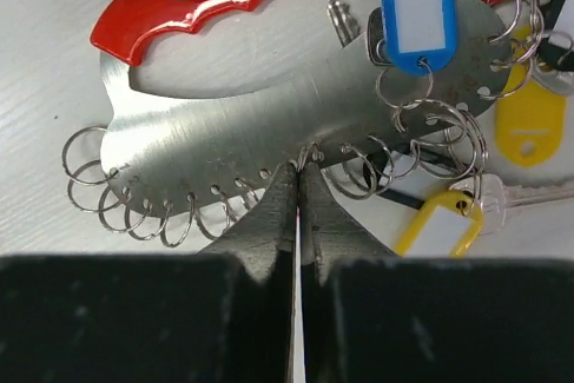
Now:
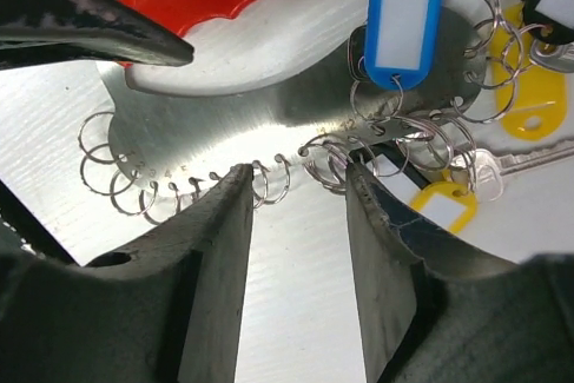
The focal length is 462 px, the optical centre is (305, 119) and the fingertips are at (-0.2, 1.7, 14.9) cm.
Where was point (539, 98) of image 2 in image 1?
[536, 122]
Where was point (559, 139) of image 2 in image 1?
[565, 177]
